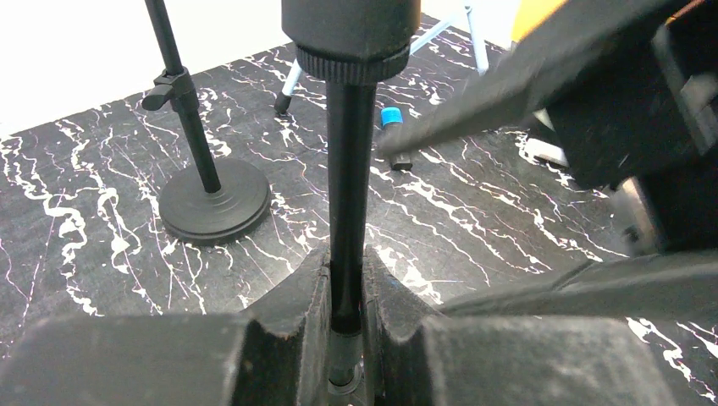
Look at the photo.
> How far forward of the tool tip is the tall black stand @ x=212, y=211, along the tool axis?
14.1 cm.
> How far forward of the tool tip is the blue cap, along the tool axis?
32.3 cm.
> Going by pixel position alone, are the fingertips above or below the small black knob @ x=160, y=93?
Below.
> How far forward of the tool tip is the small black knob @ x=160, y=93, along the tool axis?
14.5 cm.
